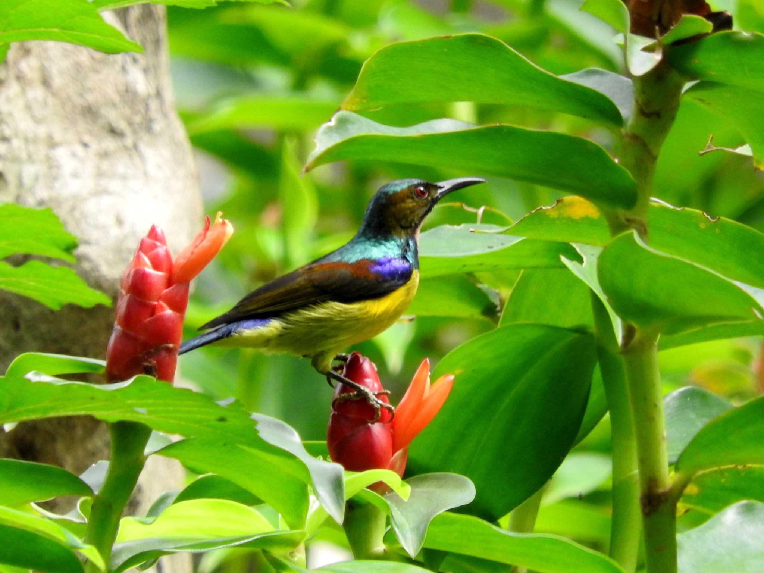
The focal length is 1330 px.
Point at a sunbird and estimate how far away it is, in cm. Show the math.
Position in the image: (340, 287)
Edge pixels: (179, 351), (484, 179)
Size in the image = √((484 - 179)² + (351 - 179)²) = 350 px
Actual size ≈ 14.1 cm
Distance = focal length × actual size / size in the image = 1330 × 14.1 / 350 = 53.6 cm
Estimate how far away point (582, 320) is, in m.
0.432
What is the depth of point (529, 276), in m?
0.443
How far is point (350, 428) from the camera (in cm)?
38.5
